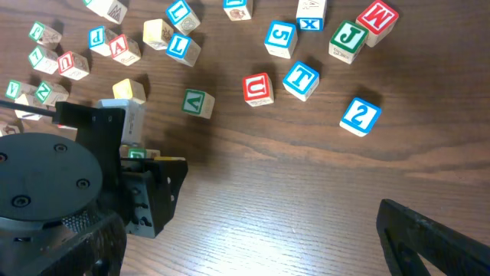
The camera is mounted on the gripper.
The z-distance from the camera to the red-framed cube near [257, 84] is 29.0 centimeters.
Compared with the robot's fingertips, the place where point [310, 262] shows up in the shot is lower.
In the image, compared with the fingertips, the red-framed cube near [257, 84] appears higher.
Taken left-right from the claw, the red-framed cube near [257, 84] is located 1.6 centimeters right.
